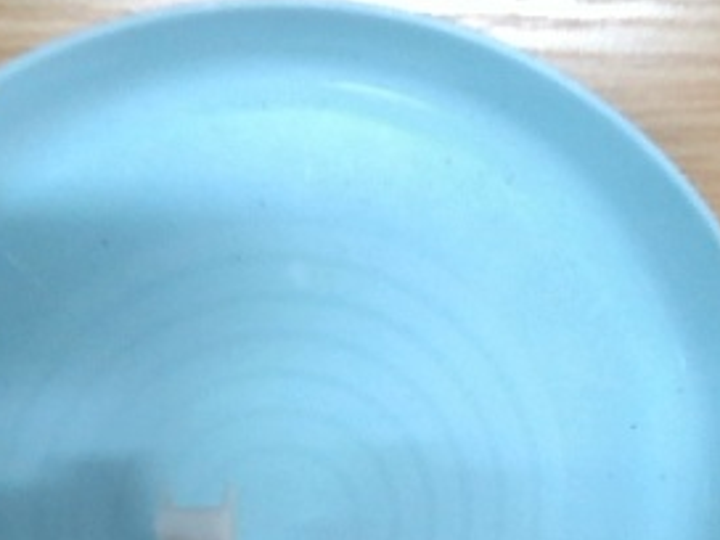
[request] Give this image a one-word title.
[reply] Plate
[request] How far is the spot at x=390, y=244 from me, looking through this camera (centimeters)? Roughly is fine.
[reply] 18 centimetres
[request] How far away does the plate near x=289, y=353 sit from the point where this was shot (centimeters)? Roughly is fine.
[reply] 18 centimetres
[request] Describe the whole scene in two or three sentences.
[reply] A slightly blurry close-up shows part of a round, light blue dish with a raised rim and concentric ridges, marked by a few small dark specks. Soft shadows fall across its left side, and a small whitish shape with two upright points shows at the bottom edge. Behind the rim is a light brown wood-grain surface with a bright glare.
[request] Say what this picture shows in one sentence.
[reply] A light blue round plate with faint concentric rings sits on a wood-grain surface, with a small pale object partly visible at the bottom edge.
